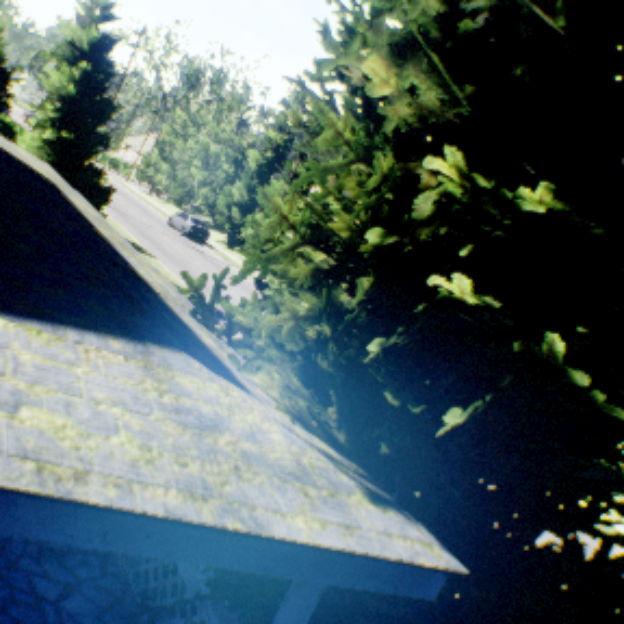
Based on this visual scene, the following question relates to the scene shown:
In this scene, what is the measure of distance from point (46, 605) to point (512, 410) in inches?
212

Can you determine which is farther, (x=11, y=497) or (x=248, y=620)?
(x=248, y=620)

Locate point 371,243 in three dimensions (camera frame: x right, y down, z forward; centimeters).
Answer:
(53, -69, 686)

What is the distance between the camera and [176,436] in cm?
514

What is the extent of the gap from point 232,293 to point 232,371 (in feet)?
92.0

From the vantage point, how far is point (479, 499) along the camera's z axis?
30.3 feet

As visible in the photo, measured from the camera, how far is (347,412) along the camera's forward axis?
7477mm

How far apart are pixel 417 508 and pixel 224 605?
2771mm

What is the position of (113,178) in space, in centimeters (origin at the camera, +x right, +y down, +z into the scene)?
(-2206, -1477, 7309)

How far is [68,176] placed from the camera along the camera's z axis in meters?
27.1

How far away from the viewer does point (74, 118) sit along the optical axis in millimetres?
27198

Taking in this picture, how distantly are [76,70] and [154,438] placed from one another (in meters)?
25.4

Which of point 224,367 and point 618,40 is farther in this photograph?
point 224,367

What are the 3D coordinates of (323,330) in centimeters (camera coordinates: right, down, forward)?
(8, 17, 759)

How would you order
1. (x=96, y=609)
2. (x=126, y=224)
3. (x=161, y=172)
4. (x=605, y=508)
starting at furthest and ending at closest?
1. (x=161, y=172)
2. (x=126, y=224)
3. (x=605, y=508)
4. (x=96, y=609)

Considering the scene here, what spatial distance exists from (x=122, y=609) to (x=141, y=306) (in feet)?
11.9

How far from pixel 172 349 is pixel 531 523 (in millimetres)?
5528

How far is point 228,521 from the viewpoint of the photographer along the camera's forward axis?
4658 millimetres

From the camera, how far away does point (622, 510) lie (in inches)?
357

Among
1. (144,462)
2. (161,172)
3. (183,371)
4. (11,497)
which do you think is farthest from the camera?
(161,172)

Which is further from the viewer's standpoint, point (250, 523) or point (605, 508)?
point (605, 508)

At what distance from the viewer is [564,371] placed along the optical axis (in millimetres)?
5663

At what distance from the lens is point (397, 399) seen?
6.26 meters
